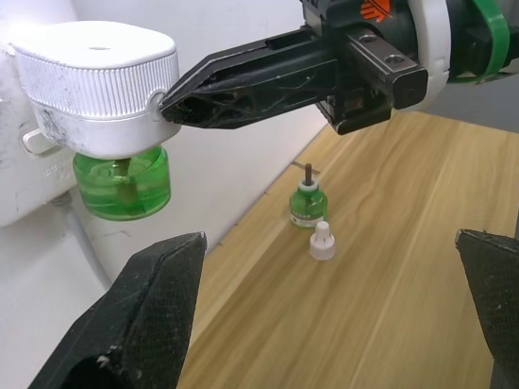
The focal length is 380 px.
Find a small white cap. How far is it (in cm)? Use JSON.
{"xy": [322, 242], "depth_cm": 38.6}
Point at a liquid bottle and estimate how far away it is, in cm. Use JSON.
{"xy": [309, 202], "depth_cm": 41.6}
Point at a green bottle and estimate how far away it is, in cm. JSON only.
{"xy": [124, 180], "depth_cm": 16.8}
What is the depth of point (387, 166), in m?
0.509
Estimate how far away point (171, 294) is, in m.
0.076
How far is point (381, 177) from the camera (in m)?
0.491
